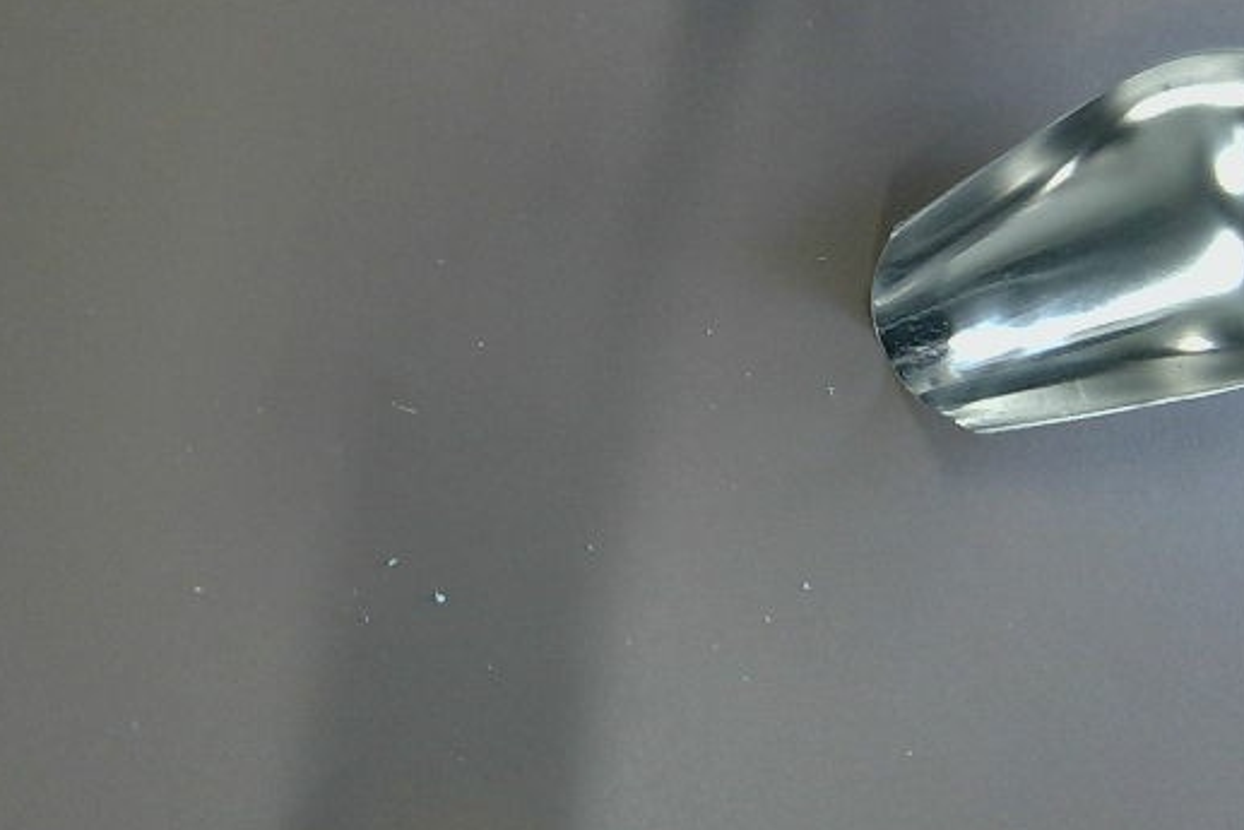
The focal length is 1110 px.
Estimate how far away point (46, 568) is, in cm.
36.3
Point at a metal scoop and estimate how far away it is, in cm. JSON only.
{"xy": [1180, 244], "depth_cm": 32.2}
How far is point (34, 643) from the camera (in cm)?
36.2
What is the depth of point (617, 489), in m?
0.36
